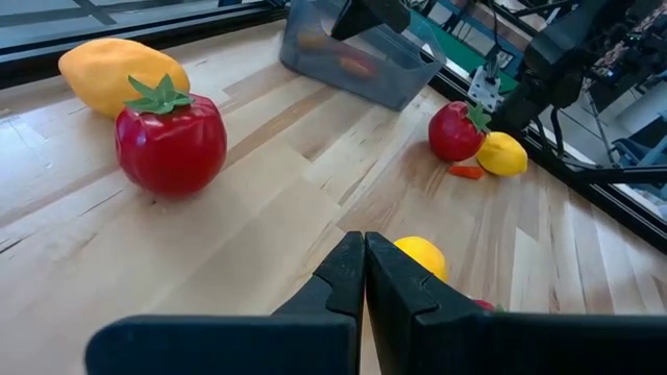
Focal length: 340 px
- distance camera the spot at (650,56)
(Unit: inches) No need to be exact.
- The camera is 47 inches from the spot at (650,56).
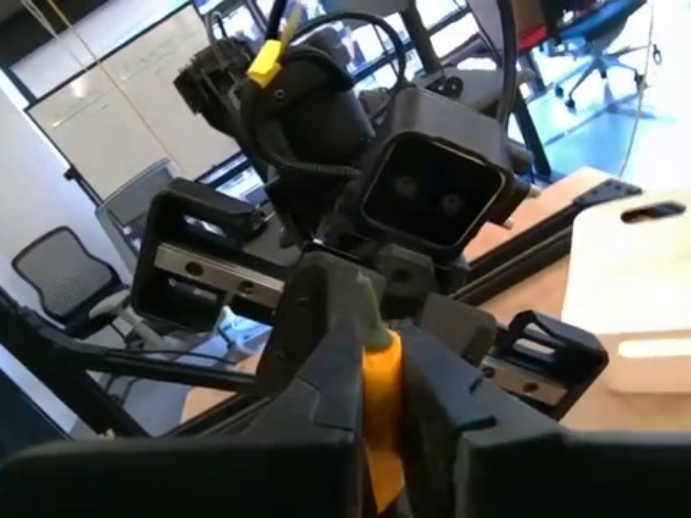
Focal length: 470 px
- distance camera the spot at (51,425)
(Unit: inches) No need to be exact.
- The camera is 99 inches from the spot at (51,425).
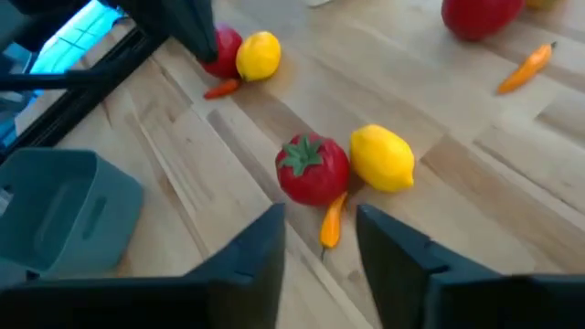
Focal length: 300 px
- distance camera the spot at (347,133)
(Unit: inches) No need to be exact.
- The camera is 12 inches from the spot at (347,133).
